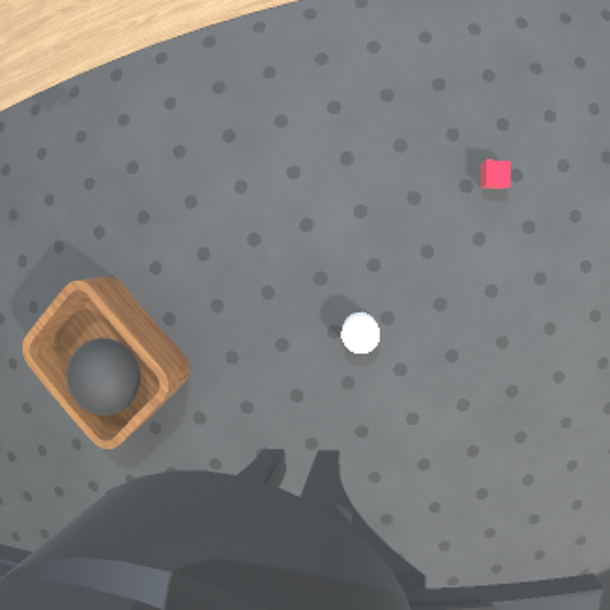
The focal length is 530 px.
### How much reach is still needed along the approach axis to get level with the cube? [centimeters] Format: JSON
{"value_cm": 28.1}

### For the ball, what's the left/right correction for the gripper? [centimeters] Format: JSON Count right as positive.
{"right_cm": -19.9}

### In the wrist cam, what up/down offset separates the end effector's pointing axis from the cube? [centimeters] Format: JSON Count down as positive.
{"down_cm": -13.7}

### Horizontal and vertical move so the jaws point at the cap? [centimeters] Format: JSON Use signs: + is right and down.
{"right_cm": 0.6, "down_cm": -0.8}

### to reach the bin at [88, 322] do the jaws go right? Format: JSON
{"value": false}

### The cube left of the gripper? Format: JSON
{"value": false}

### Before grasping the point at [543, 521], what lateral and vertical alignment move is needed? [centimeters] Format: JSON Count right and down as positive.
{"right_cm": 18.6, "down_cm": 19.1}

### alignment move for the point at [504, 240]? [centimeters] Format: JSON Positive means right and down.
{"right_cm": 13.0, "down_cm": -8.4}

